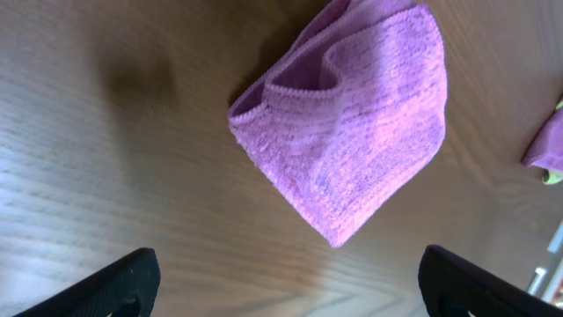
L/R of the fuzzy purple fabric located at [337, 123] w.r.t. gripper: right
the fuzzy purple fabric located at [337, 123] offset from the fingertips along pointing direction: 8 centimetres
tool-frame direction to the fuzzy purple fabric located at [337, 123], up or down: up
